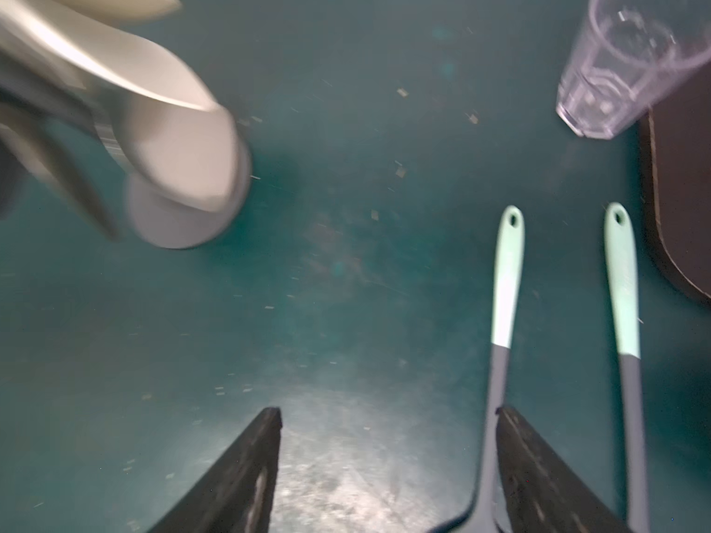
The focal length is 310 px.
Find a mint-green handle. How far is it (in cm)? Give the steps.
Pixel: (510, 239)
Edges: (500, 345), (514, 206)
Apparent size = √((514 - 500)² + (345 - 206)²) = 140 px
Physical size ≈ 11.2 cm
Distance from the camera = focal length × physical size / apparent size = 310 × 11.2 / 140 = 24.8 cm
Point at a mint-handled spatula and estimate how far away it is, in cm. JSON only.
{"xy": [619, 227], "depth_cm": 25.6}
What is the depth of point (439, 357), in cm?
26.4
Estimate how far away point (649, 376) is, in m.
0.238
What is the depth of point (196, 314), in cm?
30.7
